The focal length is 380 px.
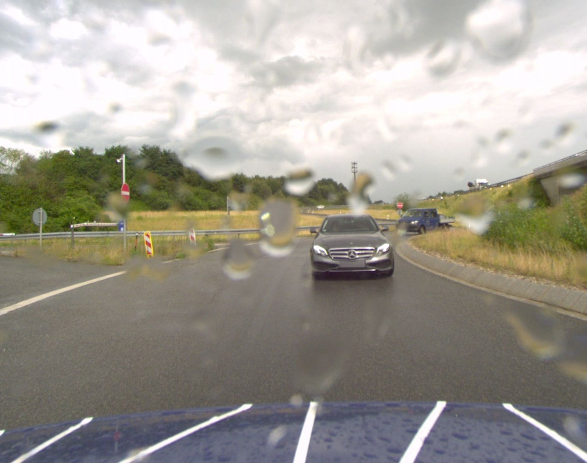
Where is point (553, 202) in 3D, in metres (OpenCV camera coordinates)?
(33.42, -3.78, 46.13)

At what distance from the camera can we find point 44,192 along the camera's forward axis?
1456 inches

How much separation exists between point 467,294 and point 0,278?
11746 millimetres

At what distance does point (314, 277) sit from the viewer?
853cm

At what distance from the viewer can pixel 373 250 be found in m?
8.15

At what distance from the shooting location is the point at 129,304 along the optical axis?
283 inches

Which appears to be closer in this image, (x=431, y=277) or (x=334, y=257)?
(x=334, y=257)

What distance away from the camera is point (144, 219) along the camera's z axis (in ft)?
173

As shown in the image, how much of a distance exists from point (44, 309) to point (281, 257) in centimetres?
812

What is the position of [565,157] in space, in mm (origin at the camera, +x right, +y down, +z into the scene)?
(37595, -10233, 49222)

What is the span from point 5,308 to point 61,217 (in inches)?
1231

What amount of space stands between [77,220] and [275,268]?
1167 inches

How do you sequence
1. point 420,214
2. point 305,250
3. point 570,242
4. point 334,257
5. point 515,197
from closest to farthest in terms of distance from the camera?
1. point 334,257
2. point 570,242
3. point 305,250
4. point 420,214
5. point 515,197

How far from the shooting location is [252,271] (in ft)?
36.0

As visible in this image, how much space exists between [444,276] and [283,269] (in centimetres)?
460

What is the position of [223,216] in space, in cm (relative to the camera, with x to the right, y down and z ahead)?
(-1138, -270, 6429)

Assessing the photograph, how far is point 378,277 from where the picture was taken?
354 inches

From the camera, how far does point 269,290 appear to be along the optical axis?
8117 mm

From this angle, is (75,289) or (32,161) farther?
(32,161)

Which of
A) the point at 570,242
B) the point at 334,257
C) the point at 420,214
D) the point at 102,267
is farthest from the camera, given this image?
the point at 420,214

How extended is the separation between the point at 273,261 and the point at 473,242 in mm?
8951

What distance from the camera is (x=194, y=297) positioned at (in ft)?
25.1

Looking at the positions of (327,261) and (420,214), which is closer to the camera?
(327,261)
